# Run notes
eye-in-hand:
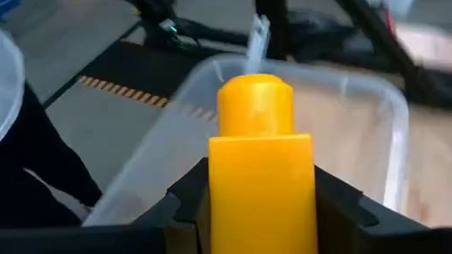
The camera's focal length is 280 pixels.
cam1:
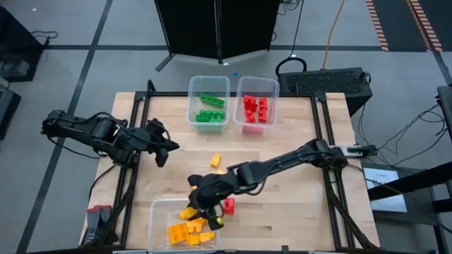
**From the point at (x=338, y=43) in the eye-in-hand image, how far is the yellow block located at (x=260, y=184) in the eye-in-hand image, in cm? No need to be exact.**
43 cm

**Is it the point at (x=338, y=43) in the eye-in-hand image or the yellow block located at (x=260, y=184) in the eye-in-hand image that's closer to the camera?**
the yellow block located at (x=260, y=184) in the eye-in-hand image

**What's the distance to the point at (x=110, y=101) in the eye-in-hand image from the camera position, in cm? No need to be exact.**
176 cm

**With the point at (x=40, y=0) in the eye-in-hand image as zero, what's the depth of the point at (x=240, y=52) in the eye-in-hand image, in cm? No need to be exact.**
-238 cm

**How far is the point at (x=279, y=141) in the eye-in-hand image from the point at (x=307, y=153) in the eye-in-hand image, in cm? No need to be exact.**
1 cm

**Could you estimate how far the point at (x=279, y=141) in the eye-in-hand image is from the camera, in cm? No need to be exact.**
8 cm

